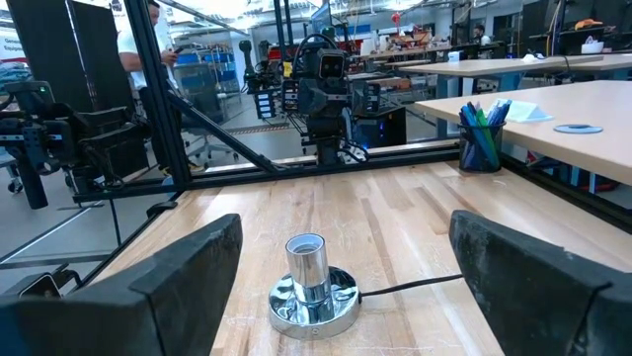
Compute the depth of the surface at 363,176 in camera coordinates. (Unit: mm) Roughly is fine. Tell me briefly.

I'd say 703 millimetres.

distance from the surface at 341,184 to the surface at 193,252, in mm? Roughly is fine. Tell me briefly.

About 610 millimetres.

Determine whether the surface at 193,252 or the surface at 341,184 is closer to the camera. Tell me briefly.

The surface at 193,252 is closer to the camera.

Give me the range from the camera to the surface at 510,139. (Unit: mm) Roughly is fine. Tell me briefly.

658 millimetres, roughly.

